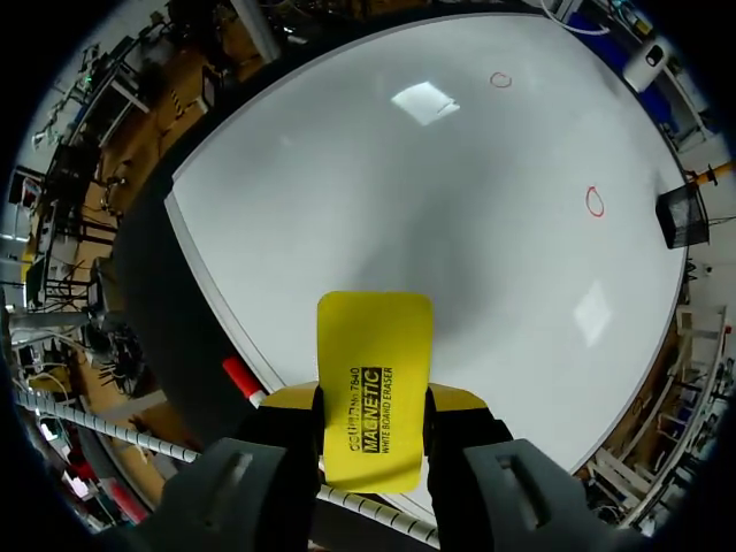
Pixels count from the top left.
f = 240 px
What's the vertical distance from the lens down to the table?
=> About 17.1 cm.
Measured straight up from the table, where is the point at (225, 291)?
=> About 0.0 cm.
